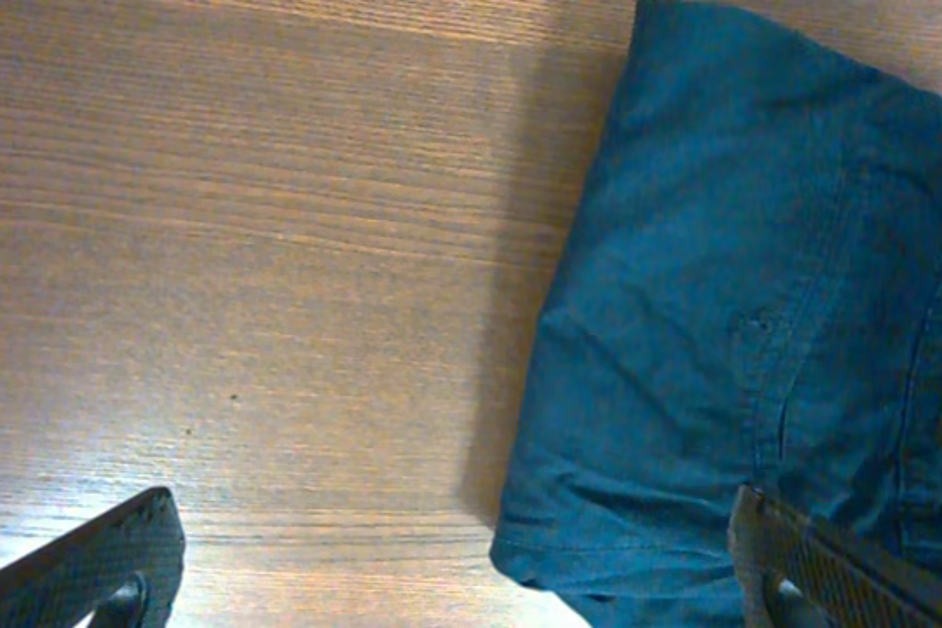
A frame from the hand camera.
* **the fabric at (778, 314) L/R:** right
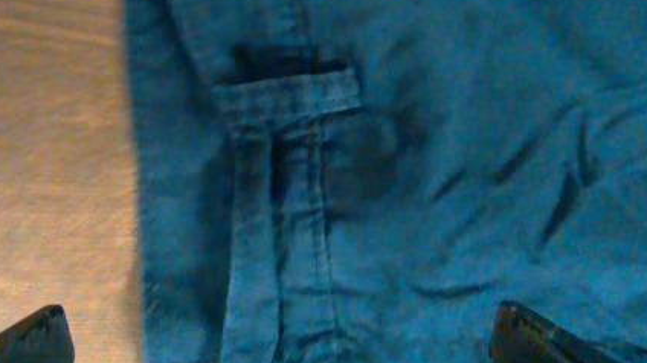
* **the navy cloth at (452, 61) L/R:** right
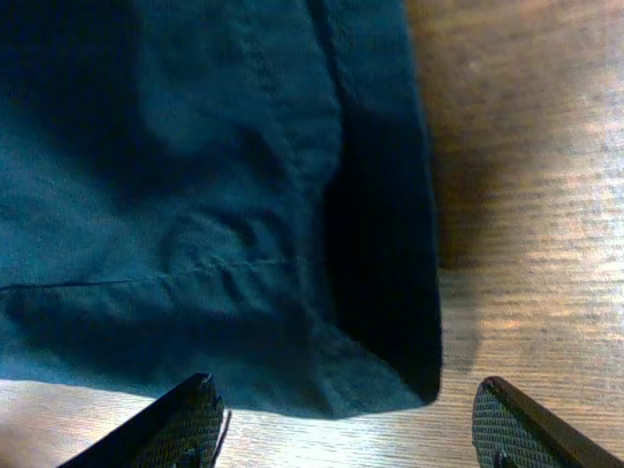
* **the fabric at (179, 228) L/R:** left
